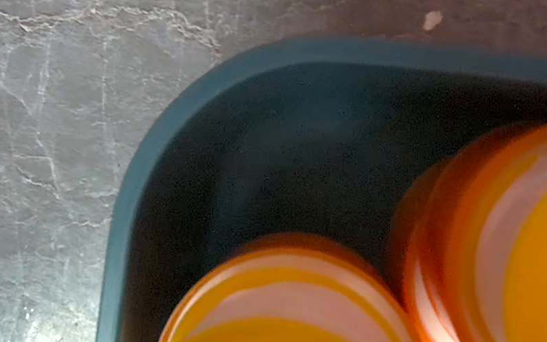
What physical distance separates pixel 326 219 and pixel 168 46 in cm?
8.2

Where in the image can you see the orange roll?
[298, 287]

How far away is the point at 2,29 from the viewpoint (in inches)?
6.77

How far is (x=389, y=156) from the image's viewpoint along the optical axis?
0.162 meters

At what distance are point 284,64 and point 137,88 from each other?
88 millimetres

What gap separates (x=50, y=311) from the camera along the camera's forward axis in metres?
0.182

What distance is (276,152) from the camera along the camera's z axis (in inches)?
6.48

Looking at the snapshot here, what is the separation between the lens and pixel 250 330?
0.275 feet

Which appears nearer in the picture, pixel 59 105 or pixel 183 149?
pixel 183 149

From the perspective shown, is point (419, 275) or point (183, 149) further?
point (419, 275)

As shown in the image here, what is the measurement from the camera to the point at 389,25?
161 mm

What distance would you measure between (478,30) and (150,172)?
4.82 inches

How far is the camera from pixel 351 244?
167 millimetres

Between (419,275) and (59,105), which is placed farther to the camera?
(59,105)

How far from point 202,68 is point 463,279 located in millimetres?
108

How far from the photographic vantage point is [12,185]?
0.178 meters

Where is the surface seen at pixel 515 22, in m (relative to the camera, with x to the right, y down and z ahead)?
(0.084, -0.049, 0.158)

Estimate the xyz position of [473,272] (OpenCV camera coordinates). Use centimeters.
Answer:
(4.6, 2.1, 11.0)
